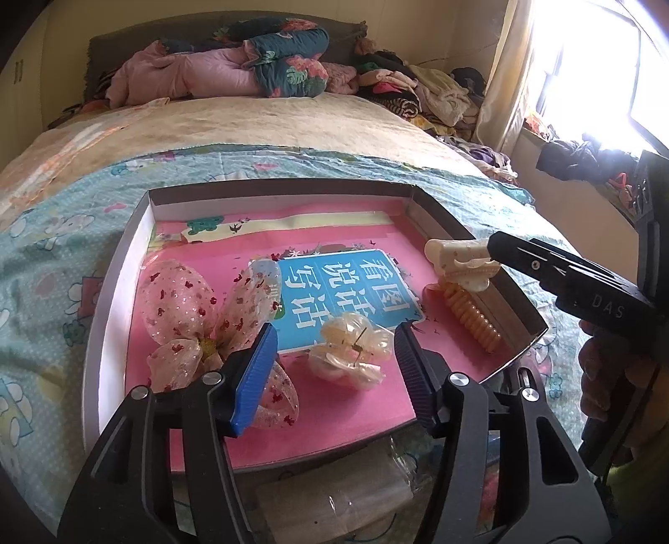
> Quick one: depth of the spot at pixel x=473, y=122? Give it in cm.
141.2
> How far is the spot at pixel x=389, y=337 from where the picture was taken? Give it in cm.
14.2
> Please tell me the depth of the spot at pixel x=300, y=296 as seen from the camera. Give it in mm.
179
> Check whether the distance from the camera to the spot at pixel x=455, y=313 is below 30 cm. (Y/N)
Y
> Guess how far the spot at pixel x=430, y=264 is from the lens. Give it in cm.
24.1
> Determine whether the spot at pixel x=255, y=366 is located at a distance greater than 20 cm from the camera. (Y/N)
N
